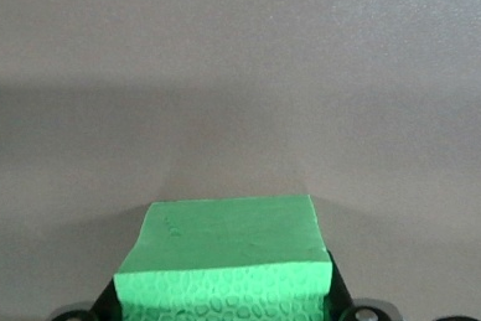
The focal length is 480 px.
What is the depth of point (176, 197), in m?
0.182
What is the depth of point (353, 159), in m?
0.182
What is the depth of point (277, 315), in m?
0.126
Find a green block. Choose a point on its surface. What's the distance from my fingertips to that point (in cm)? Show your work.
Where the fingertips would meet: pixel (230, 272), depth: about 16.4 cm
Green block: pixel (225, 278), depth: about 12.5 cm
Ahead = object depth - fingertip depth = 12.5 - 16.4 = -3.9 cm
Right of the fingertips: about 0.1 cm
Down from the fingertips: about -1.3 cm
Straight-line distance = sqrt(ahead^2 + right^2 + down^2) = sqrt((-3.9)^2 + 0.1^2 + (-1.3)^2) = 4.1 cm
